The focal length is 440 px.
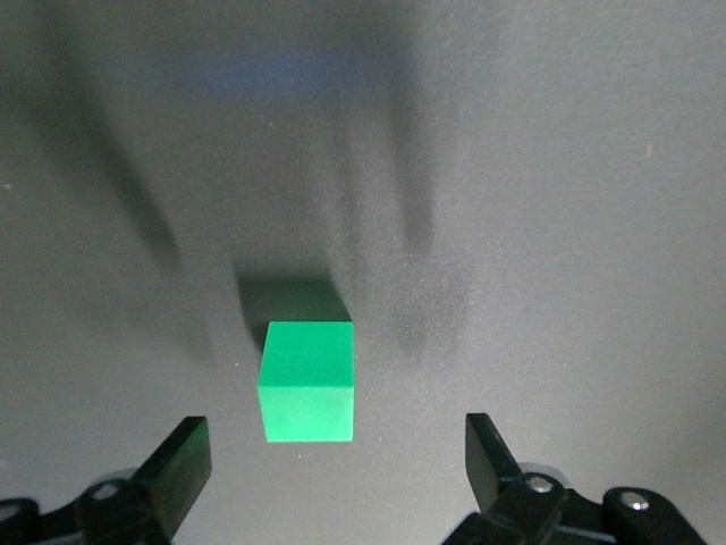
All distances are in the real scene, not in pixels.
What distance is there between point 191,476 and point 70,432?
131 millimetres

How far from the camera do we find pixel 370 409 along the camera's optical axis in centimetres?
21.9

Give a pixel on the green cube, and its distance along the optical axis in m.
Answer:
[307,379], 0.160 m

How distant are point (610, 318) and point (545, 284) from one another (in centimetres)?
3.9

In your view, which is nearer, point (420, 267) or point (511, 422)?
point (420, 267)

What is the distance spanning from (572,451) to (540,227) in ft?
0.523

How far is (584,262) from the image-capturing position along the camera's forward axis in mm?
168

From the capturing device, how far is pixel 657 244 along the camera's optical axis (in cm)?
16.4

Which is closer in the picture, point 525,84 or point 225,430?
point 525,84

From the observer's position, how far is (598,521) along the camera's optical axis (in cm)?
9.8

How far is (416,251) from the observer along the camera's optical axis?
0.533ft

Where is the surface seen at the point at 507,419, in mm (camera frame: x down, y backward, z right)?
(74, -229, 74)

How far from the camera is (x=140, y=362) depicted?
193mm

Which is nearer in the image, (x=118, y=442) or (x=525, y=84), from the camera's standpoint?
(x=525, y=84)

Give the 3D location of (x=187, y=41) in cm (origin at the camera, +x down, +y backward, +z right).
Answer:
(-6.4, -11.8, -4.8)

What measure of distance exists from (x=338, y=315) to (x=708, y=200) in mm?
141

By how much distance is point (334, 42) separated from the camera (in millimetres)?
119

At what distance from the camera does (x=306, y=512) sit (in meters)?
0.284
